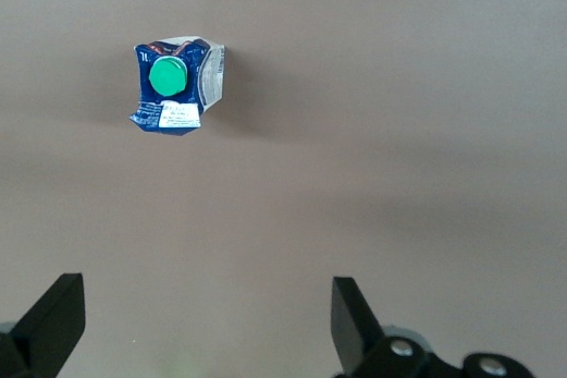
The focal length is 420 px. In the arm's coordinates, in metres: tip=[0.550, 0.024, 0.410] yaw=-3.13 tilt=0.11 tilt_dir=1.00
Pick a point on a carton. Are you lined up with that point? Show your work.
Carton: pixel (175, 84)
Spot straight below the gripper: (247, 115)
Error right in the image ≈ -0.053 m
Error up in the image ≈ 0.060 m
Image right, in the arm's axes = (cos(yaw), sin(yaw)) = (cos(-3.13), sin(-3.13)) = (-1.000, -0.012)
Image up, in the arm's axes = (-sin(yaw), cos(yaw)) = (0.012, -1.000)
Move = error right · image right + error up · image up = -0.053 · (-1.000, -0.012) + 0.060 · (0.012, -1.000) = (0.054, -0.059) m
Target = tip + move = (0.550, 0.024) + (0.054, -0.059) = (0.604, -0.035) m
Length of the move = √(0.054² + (-0.059)²) = 0.080 m
Lined up (within 0.02 m)? 0.080 ≥ 0.02, so no
